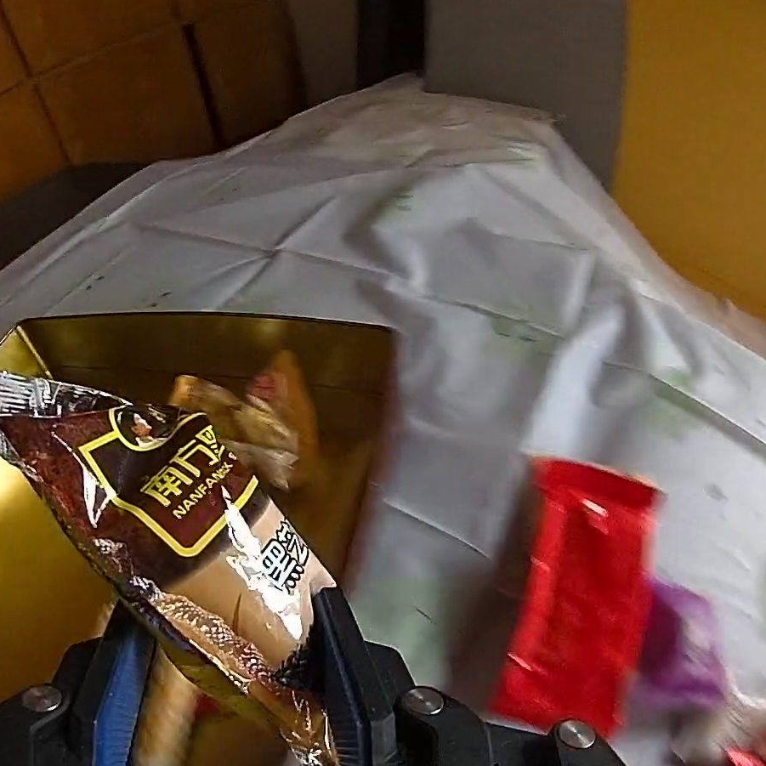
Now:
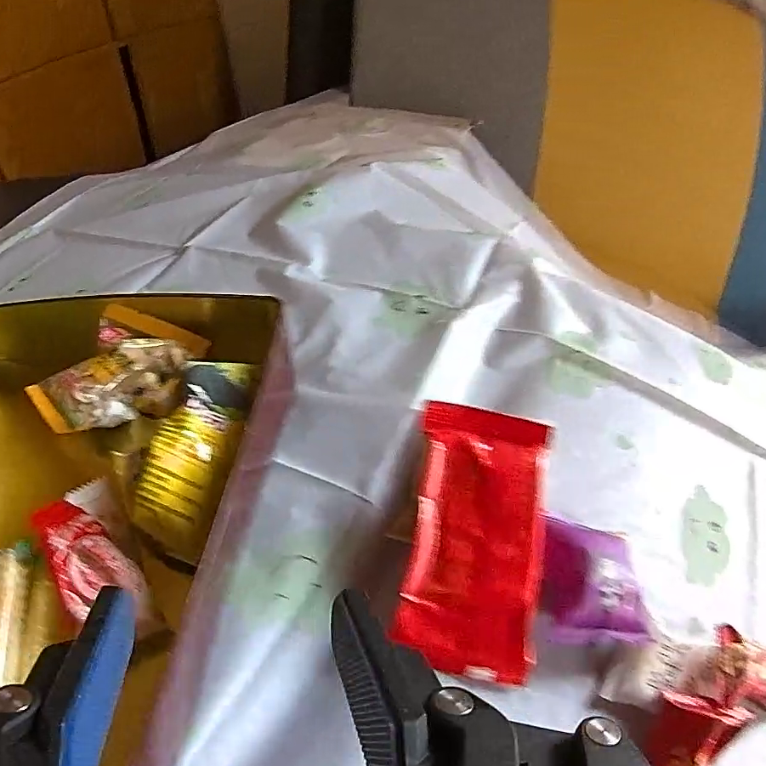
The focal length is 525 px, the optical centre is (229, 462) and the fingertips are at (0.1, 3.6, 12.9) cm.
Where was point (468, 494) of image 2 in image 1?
[579, 558]
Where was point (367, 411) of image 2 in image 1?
[476, 451]
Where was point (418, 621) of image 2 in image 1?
[525, 683]
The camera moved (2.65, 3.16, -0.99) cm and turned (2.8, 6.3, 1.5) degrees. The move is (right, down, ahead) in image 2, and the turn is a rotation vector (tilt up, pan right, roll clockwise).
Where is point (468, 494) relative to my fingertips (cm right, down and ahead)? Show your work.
Same point in image 1: (579, 558)
Lens distortion: too large to triangulate
Depth by eye ≈ 20.1 cm
Right of the camera ≈ 9.9 cm
Down from the camera ≈ 1.3 cm
Offset = (right, down, depth) - fingertips = (9.9, 1.3, 20.1) - (0.1, 3.6, 12.9) = (9.8, -2.3, 7.2) cm
Is that point where the fingertips would close? no
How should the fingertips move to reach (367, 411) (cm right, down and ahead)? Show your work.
Same point in image 1: (476, 451)
Lens distortion: large, but it has little effect on this depth
Corrected for the turn = (476, 451) rotated by (-2.8, -6.3, -1.5) degrees = (409, 471)
Shift in y = 471 - 411 = 60 px
Pixels from centre = 471 - 462 = 9 px
Depth = (focal length × move down - pixels from centre × move ahead) / shift = (525 × 3.16 - 9 × (-0.99)) / 60 = (1659 - (-8.91)) / 60 = 1667.91 / 60 = 27.8 cm
Right of the camera ≈ 7.5 cm
Down from the camera ≈ -2.8 cm
Offset = (right, down, depth) - fingertips = (7.5, -2.8, 27.8) - (0.1, 3.6, 12.9) = (7.4, -6.4, 14.9) cm
Is that point where the fingertips would close? no
